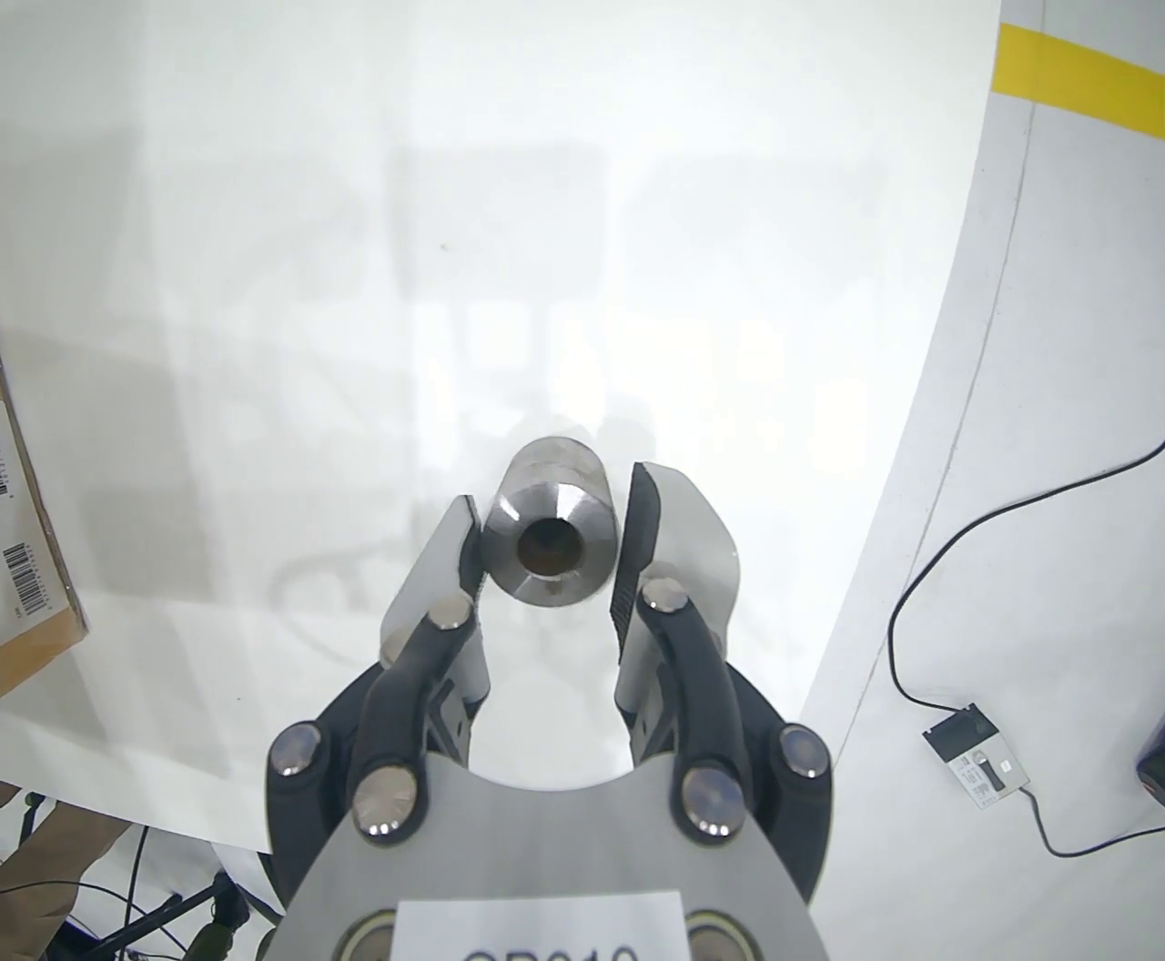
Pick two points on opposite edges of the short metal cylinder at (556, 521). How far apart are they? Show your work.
True size ≈ 3.0 cm
Edge pixels: (485, 521), (616, 521)
Size in pixels = 616 - 485 = 131 px
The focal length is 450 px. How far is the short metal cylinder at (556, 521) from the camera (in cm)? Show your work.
Distance = focal length × true size / size in pixels = 450 × 3.0 / 131 = 10.3 cm
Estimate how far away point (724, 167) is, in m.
0.127
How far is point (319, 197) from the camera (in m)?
0.135
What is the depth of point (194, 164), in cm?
13.2
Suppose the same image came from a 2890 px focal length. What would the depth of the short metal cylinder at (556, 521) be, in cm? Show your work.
Distance = focal length × true size / size in pixels = 2890 × 3.0 / 131 = 66.2 cm
